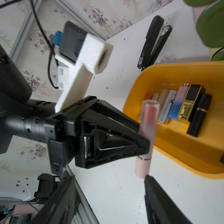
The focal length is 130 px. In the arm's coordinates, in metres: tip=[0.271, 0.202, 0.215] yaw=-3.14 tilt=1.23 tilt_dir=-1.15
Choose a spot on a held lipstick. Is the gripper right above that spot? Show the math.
Held lipstick: pixel (149, 116)
Going straight down, the gripper lands at: (202, 192)
Offset right in the image ~ 0.020 m (measured parallel to the ground, though from here the point appears left of the landing spot)
Offset up in the image ~ 0.062 m
Image right, in the arm's axes = (cos(yaw), sin(yaw)) = (cos(-3.14), sin(-3.14)) = (-1.000, -0.002)
Image up, in the arm's axes = (-sin(yaw), cos(yaw)) = (0.002, -1.000)
Move = offset right * image right + offset up * image up = 0.020 * (-1.000, -0.002) + 0.062 * (0.002, -1.000) = (-0.020, -0.062) m
New position = tip + move = (0.271, 0.202) + (-0.020, -0.062) = (0.251, 0.140) m
Distance to move = sqrt((-0.020)**2 + (-0.062)**2) = 0.065 m
Lined up (within 0.02 m)? 0.065 >= 0.02, so no
